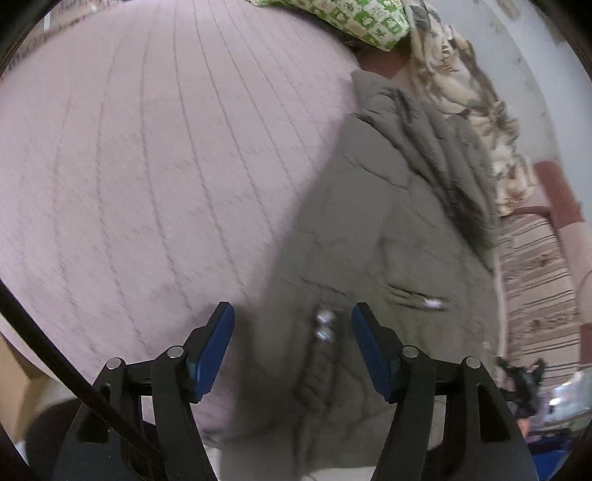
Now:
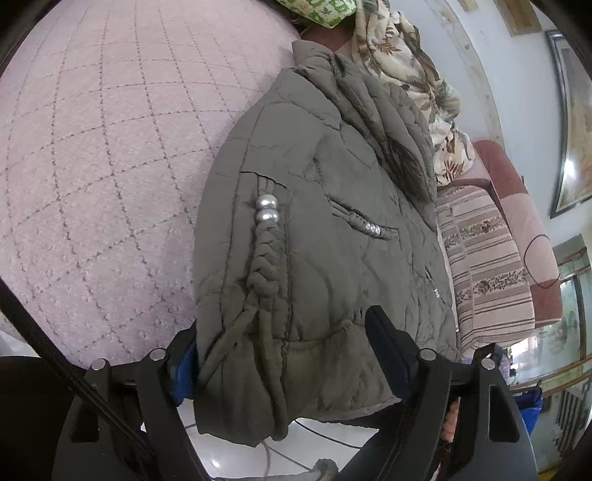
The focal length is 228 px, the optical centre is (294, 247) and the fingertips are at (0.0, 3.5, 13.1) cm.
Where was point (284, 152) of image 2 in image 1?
[349, 246]
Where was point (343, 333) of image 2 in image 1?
[373, 419]
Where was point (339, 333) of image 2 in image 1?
[369, 419]
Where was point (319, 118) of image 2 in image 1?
[388, 181]
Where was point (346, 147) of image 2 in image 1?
[413, 210]
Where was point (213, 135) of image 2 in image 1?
[277, 222]
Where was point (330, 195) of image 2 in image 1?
[393, 282]
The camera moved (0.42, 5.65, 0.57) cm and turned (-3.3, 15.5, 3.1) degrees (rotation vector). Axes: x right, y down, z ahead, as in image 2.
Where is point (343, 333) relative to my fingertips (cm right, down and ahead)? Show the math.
Same point in image 1: (373, 419)
Lens distortion: too large to triangulate
Depth by eye: about 11.7 cm
Right of the camera: about 2.7 cm
Down from the camera: about 4.8 cm
Offset = (right, down, depth) - fingertips = (2.7, 4.8, 11.7) - (0.0, 3.5, 13.1) = (2.7, 1.3, -1.4) cm
Between the fingers? maybe
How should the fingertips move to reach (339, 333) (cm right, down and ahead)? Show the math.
Same point in image 1: (369, 419)
Lens distortion: too large to triangulate
Depth by eye: about 11.7 cm
Right of the camera: about 2.4 cm
Down from the camera: about 4.7 cm
Offset = (right, down, depth) - fingertips = (2.4, 4.7, 11.7) - (0.0, 3.5, 13.1) = (2.4, 1.2, -1.4) cm
Between the fingers? maybe
